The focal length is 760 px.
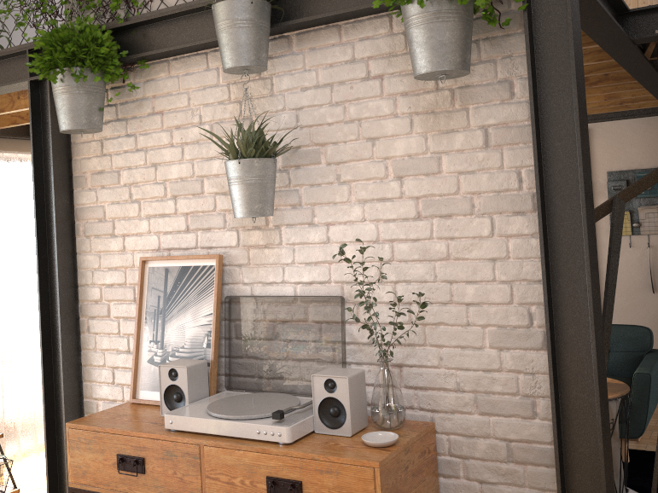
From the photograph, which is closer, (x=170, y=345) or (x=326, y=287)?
(x=326, y=287)

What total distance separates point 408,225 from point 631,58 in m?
1.89

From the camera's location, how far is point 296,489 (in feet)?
7.55

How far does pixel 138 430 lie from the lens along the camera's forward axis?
8.65ft

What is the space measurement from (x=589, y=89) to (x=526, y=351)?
10.8 ft

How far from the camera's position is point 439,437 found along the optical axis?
257 centimetres

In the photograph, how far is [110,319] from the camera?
3281 mm

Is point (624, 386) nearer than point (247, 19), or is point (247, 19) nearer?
point (247, 19)

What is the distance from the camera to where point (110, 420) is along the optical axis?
9.14 ft

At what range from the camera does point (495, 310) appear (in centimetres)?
245

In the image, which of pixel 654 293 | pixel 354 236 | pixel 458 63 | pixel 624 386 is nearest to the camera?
pixel 458 63

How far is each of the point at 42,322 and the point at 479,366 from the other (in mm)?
1967

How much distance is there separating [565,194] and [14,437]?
4452 mm

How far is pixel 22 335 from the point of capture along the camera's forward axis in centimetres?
538

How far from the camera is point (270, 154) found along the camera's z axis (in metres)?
2.61

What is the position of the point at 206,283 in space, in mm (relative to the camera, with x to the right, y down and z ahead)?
(-478, 143, 2944)

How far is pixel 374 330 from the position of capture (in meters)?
2.67

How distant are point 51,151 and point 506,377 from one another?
2129 mm

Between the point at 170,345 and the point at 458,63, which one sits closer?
the point at 458,63

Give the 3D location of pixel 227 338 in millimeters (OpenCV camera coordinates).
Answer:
(-391, 351, 2932)

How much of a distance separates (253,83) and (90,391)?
1565mm

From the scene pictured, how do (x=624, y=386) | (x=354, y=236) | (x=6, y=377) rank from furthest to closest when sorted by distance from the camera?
(x=6, y=377), (x=624, y=386), (x=354, y=236)

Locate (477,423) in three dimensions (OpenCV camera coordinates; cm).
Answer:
(48, 57, 251)
